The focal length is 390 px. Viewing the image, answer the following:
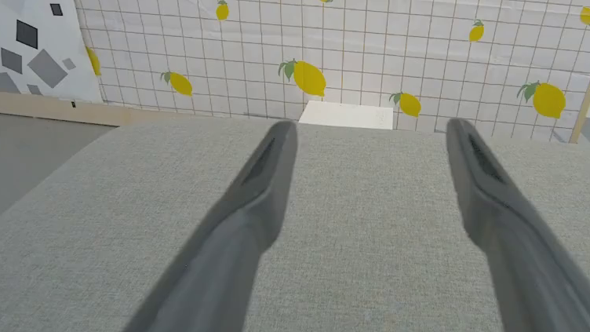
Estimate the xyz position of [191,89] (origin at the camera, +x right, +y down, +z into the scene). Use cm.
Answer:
(-27.8, -20.8, 106.8)

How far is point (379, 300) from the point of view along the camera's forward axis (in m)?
0.258

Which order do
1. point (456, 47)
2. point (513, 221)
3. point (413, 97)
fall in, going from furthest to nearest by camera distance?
1. point (413, 97)
2. point (456, 47)
3. point (513, 221)

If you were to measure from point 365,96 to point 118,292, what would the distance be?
2.546ft

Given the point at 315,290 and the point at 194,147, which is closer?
the point at 315,290

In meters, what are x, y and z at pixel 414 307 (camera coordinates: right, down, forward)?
(0.077, 0.090, 0.252)

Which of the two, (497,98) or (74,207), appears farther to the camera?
(497,98)

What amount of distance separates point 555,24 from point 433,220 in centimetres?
72.6

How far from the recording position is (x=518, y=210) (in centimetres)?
8.3

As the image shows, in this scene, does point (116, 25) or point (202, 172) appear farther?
point (116, 25)

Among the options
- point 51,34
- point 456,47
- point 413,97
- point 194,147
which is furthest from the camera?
point 51,34

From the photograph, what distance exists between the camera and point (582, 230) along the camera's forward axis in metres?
0.292

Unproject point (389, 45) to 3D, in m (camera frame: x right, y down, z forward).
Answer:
(0.221, -0.286, 0.863)

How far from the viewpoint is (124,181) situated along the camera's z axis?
1.306ft

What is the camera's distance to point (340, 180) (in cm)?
36.9

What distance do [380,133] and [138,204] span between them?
260mm

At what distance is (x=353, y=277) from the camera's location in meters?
0.276

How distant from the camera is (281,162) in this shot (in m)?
0.100

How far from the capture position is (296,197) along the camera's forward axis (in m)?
0.349

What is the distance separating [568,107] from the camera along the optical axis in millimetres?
844

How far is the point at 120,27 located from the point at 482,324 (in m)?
1.047

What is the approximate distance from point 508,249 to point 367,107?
0.910 metres

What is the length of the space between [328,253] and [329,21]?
0.700 m
